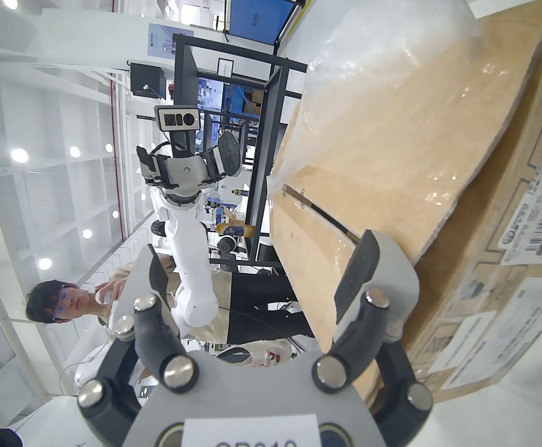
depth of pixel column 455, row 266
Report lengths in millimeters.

The camera sees pixel column 455, row 266 at a depth of 92 mm.

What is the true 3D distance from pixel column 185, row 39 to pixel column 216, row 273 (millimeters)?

Going straight from pixel column 185, row 39 to pixel column 216, row 273 covers 911 mm.

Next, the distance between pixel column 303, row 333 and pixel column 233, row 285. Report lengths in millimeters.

Pixel column 303, row 333 and pixel column 233, row 285 sit about 449 mm from each other.

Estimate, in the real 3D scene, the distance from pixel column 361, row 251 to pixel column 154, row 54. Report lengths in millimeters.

The direct distance between pixel column 361, row 251 and pixel column 154, row 54 works out to 4478 mm.

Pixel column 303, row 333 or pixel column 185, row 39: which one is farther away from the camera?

Ranking pixel column 303, row 333 and pixel column 185, row 39 by depth, the farther comes out as pixel column 303, row 333.

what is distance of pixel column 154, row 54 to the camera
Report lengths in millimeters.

Measured from the camera, pixel column 154, row 54 is 3097 mm away.

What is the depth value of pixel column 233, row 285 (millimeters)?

Judging by eye, pixel column 233, row 285 is 1005 mm from the camera.

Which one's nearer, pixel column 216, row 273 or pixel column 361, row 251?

Of pixel column 216, row 273 and pixel column 361, row 251, the one in front from the camera's view is pixel column 361, row 251.

